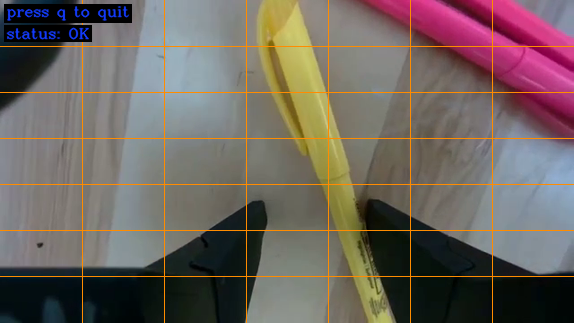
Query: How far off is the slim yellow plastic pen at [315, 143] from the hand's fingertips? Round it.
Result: Distance is 3 centimetres.
